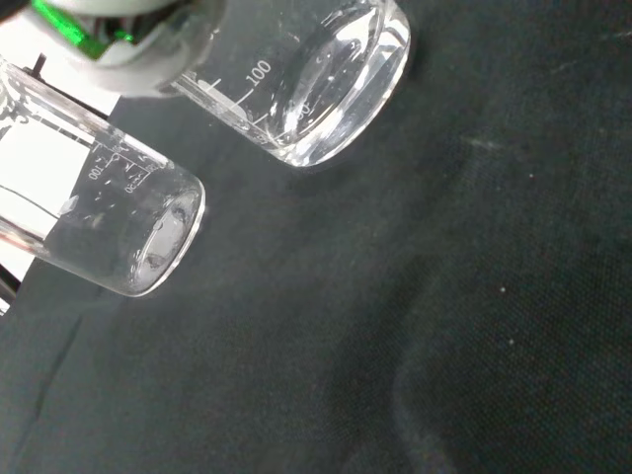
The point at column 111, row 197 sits 24.5 centimetres from the camera.
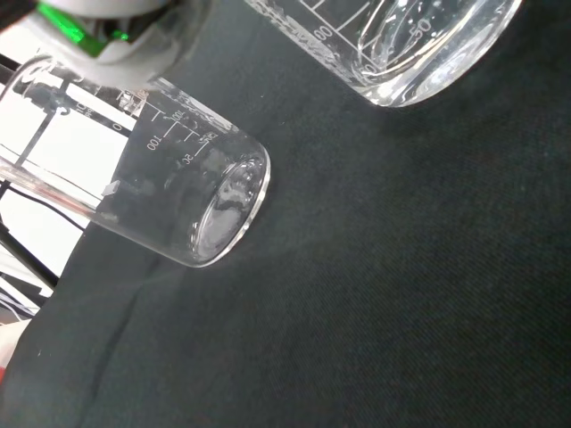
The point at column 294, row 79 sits 25.9 centimetres from the camera.
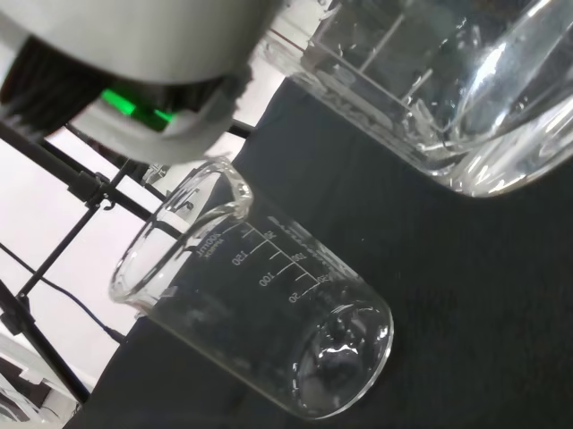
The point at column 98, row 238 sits 174.6 centimetres from the camera.
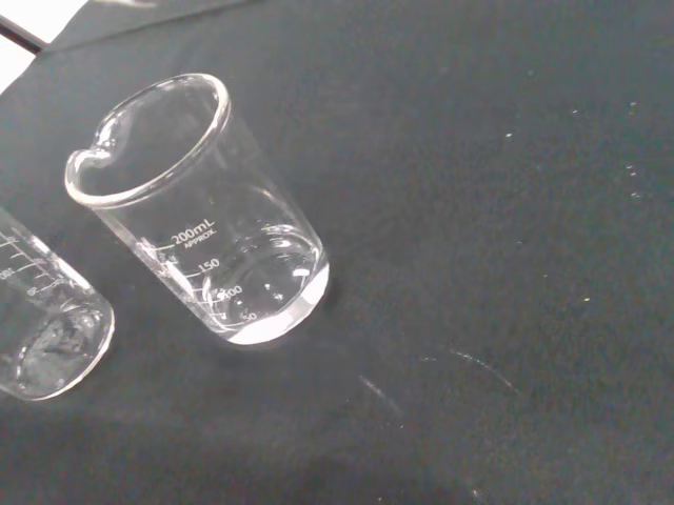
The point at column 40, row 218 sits 42.9 centimetres from the camera.
